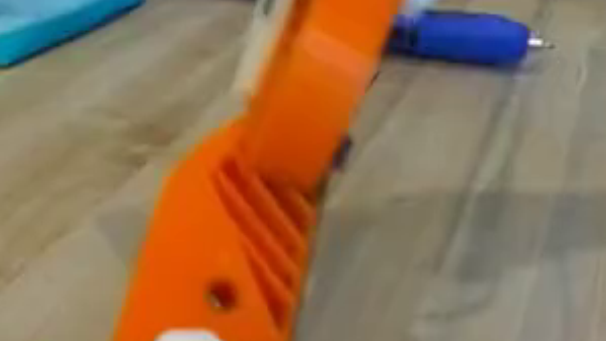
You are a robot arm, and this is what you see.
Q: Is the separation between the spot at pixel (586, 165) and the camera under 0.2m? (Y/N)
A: N
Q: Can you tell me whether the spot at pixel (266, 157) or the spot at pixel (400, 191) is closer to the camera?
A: The spot at pixel (266, 157)
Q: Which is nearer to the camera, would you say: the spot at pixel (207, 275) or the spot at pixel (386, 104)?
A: The spot at pixel (207, 275)
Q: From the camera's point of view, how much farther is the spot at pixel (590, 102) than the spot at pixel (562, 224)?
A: 0.158m
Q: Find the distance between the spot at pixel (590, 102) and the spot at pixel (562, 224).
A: 0.201m
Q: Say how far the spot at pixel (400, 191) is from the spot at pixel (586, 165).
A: 0.154m
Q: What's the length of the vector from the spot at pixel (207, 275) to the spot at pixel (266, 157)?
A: 0.038m
